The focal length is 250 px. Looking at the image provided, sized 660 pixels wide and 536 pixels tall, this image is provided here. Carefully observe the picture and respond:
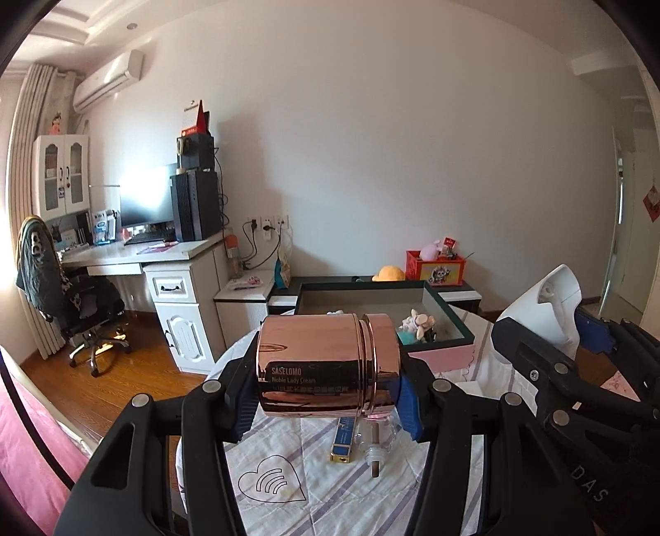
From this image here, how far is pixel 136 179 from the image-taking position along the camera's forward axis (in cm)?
126.1

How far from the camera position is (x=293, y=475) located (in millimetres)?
196

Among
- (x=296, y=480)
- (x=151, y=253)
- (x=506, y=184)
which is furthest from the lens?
(x=506, y=184)

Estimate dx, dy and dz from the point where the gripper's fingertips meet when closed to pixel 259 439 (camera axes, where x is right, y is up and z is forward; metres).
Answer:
(-0.074, -0.159, 0.108)

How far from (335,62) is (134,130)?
151.1cm

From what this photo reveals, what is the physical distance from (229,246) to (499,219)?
1.80 meters

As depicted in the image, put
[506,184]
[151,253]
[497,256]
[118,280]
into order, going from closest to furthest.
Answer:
1. [151,253]
2. [506,184]
3. [497,256]
4. [118,280]

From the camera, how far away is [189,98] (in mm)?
1235

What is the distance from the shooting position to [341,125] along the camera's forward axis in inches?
51.61

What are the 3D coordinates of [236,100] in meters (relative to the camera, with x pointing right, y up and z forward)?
(-0.548, 1.064, 1.258)

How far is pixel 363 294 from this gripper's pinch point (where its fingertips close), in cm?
42.3

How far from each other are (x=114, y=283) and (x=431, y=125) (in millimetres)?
2764

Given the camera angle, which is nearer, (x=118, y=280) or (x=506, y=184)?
(x=506, y=184)

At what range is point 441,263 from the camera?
1345 mm

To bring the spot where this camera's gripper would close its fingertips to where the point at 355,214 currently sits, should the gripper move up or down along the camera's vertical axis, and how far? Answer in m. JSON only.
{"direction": "up", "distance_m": 0.371}

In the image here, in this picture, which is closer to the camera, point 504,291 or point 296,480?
point 296,480

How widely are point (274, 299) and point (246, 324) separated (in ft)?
0.69

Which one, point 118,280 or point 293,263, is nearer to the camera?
point 293,263

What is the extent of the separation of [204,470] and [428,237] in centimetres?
163.6

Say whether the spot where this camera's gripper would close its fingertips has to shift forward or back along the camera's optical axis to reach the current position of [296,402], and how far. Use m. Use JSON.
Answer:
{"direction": "back", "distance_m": 0.044}

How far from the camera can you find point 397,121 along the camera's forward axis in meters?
1.29

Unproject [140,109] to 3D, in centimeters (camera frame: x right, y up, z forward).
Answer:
(-137.0, 120.8, 123.3)

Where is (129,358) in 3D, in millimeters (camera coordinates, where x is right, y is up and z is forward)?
(-1350, -606, 1302)

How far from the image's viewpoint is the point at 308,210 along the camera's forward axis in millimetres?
1471

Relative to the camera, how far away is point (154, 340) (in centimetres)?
153.6

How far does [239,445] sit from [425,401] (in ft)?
0.83

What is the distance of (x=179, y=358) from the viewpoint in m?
1.22
